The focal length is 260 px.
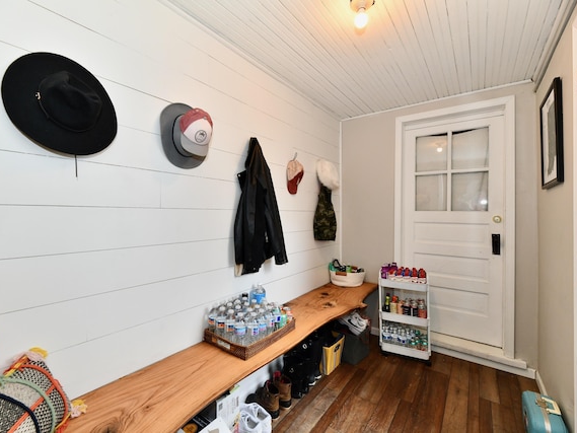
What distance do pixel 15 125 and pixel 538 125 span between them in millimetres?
3194

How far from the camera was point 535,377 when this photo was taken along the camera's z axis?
211cm

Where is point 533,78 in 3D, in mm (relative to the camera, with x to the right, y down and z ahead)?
(1954, -1100, 2120)

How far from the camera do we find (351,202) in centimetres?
296

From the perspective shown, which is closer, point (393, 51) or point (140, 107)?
point (140, 107)

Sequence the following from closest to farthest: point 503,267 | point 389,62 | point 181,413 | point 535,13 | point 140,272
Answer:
point 181,413 < point 140,272 < point 535,13 < point 389,62 < point 503,267

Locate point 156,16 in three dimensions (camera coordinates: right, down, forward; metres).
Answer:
(-0.67, -1.01, 1.28)

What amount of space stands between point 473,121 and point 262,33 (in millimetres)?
2070

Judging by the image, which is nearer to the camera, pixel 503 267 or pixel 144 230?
pixel 144 230

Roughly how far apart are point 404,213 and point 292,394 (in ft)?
6.43

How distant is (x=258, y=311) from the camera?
1.56m

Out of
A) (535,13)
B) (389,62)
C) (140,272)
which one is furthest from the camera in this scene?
(389,62)

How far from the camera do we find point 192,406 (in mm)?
1006

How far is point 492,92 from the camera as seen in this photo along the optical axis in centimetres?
230

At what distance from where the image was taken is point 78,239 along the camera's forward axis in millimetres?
1025

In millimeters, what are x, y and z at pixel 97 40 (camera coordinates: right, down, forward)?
(-819, -757, 1082)

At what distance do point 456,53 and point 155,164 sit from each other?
2082 millimetres

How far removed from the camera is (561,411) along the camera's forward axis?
1.46m

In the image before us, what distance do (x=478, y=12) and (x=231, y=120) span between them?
59.2 inches

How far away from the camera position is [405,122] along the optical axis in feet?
8.76

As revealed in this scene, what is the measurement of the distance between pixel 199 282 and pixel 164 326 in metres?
0.28

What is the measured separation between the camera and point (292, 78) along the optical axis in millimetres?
2111
